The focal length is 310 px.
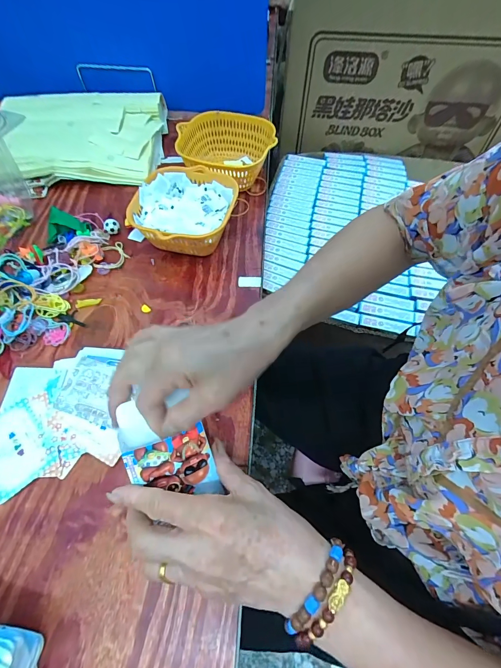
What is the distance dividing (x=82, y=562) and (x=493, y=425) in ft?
1.155

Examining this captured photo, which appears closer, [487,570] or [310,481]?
[487,570]

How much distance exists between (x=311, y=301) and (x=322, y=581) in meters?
0.197

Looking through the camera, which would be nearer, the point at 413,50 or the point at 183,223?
the point at 183,223

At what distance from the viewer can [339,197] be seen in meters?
0.678

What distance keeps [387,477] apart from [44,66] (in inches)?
35.96

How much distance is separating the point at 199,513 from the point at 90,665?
173mm

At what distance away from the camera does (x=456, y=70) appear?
63.3cm

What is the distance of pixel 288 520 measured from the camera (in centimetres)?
22.5

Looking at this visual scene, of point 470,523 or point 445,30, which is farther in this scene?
point 445,30

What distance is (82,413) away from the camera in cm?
33.6

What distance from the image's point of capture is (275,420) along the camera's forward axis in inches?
19.69

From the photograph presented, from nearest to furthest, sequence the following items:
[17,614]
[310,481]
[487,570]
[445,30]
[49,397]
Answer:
[487,570], [17,614], [49,397], [310,481], [445,30]

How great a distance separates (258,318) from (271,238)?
41.3cm

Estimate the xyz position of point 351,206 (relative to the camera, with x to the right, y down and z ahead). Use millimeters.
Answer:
(214, -271, 666)

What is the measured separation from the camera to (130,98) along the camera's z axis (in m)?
0.587

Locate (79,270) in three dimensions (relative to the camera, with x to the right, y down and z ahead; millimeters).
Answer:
(-236, -88, 433)

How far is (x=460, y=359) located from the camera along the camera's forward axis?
24.1 cm

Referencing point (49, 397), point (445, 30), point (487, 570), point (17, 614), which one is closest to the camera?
point (487, 570)

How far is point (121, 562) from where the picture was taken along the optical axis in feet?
0.924

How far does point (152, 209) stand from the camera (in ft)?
1.472

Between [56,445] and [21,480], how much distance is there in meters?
0.041

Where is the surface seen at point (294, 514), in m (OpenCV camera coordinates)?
(0.033, 0.135, 0.234)
